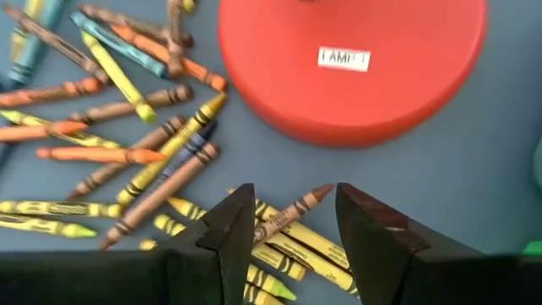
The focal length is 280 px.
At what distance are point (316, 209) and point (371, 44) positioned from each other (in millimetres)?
94

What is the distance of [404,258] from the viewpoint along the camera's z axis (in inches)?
2.43

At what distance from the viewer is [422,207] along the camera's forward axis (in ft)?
0.504

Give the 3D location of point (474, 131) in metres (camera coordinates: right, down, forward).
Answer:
(0.116, -0.012, 0.156)

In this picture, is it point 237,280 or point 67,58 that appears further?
point 67,58

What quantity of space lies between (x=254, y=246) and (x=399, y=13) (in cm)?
14.6

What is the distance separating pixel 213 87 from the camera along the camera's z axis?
17.1 cm

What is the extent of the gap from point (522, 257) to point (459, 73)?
12.7cm

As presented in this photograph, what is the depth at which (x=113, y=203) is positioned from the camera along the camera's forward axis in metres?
0.169

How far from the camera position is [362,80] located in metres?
0.138

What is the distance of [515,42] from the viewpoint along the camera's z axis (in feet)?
0.523

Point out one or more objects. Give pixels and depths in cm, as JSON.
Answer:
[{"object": "brown crayon", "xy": [292, 213], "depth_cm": 15.4}]

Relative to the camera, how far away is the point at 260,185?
16.5 cm

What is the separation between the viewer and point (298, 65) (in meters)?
0.144

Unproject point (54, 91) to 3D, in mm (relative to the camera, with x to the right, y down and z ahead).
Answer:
(-144, -41, 180)

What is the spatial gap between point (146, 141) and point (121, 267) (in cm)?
14.6

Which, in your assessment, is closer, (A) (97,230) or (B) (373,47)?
(B) (373,47)

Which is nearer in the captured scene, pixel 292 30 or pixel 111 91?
pixel 292 30
